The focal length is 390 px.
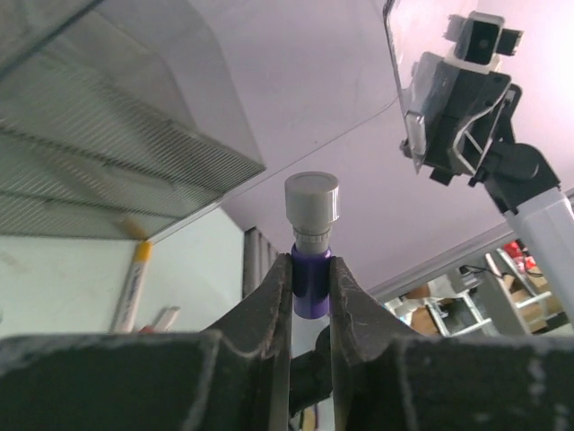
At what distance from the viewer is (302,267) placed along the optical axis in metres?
0.133

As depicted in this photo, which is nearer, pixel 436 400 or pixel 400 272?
pixel 436 400

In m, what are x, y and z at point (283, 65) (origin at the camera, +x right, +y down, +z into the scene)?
(-0.004, -0.221, 0.574)

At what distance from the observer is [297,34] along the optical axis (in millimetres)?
552

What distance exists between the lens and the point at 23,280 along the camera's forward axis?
28.6cm

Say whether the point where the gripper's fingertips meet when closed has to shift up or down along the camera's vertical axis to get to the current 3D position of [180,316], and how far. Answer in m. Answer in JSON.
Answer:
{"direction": "down", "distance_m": 0.088}

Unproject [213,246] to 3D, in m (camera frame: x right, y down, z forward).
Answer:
(-0.103, 0.044, 0.556)

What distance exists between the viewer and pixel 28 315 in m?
0.275

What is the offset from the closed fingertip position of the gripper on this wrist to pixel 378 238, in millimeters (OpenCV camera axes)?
(178, 28, 628)

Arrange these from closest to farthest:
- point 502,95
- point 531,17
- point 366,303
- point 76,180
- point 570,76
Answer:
point 366,303
point 76,180
point 502,95
point 531,17
point 570,76

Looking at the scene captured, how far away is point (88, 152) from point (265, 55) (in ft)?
1.282

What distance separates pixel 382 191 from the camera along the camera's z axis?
71.8 cm

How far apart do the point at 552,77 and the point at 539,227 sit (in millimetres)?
364

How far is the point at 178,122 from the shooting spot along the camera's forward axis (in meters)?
0.246

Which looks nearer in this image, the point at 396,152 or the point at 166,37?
the point at 166,37

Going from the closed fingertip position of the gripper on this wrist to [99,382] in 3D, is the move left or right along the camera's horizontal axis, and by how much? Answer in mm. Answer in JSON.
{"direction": "left", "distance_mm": 27}

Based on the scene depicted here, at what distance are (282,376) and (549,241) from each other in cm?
43.4

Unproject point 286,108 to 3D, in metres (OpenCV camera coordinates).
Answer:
(0.001, -0.169, 0.610)

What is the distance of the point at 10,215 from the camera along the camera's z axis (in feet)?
0.859

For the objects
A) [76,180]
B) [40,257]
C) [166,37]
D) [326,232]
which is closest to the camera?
[326,232]

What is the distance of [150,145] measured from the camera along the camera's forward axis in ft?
0.825

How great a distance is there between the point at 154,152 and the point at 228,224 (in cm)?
38.3

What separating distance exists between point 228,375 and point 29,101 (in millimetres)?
189

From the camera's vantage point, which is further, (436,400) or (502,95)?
(502,95)

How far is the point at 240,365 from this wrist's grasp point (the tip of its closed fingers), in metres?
0.106

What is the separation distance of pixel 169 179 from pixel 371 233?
1.776 feet

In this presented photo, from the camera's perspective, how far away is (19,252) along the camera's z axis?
294 mm
